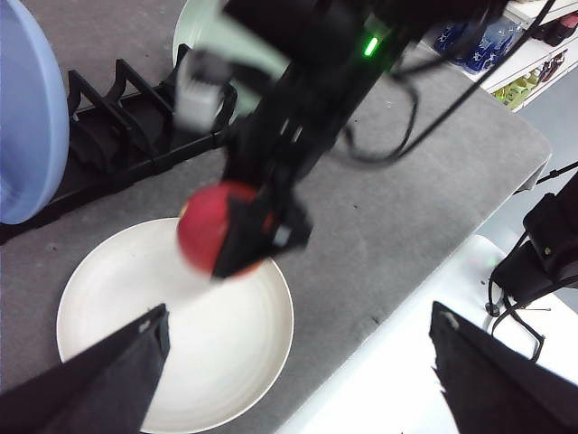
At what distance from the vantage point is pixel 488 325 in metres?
0.499

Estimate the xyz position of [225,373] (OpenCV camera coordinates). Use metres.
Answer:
(-0.068, 0.141, 0.369)

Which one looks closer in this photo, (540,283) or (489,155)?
(540,283)

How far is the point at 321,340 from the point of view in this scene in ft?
1.384

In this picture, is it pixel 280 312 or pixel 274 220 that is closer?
pixel 274 220

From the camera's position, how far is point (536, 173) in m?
0.772

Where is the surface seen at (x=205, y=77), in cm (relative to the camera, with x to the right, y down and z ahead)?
(-6.7, -9.8, 29.0)

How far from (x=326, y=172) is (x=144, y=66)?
30.2 cm

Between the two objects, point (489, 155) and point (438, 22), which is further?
point (489, 155)

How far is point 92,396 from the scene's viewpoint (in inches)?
3.24

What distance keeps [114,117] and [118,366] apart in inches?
15.25

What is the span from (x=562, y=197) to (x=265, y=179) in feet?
1.143

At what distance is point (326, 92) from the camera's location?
0.280m

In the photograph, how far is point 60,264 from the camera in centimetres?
38.7

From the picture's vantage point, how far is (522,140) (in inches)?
31.48

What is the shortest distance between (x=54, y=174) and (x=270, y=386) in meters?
0.250

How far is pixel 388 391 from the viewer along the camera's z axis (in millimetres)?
411

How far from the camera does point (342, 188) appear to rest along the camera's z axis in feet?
1.859

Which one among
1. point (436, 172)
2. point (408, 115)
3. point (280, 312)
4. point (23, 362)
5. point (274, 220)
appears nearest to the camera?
point (274, 220)

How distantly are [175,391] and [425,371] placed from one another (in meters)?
0.254

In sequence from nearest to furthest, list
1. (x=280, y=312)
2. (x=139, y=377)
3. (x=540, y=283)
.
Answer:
(x=139, y=377) → (x=280, y=312) → (x=540, y=283)

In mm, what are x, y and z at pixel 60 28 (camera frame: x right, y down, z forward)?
(-341, -267, 585)

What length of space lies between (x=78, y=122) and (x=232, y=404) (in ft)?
1.160
